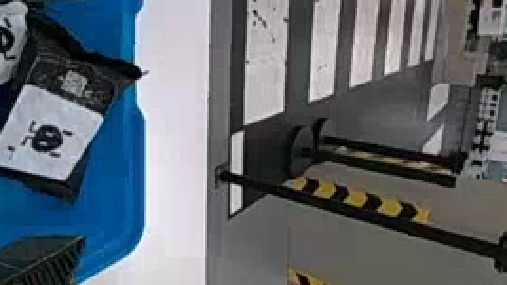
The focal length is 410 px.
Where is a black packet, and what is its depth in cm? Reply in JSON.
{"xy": [69, 84], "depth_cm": 28.0}
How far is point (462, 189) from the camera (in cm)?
240.8
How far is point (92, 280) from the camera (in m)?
0.412
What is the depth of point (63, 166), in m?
0.304
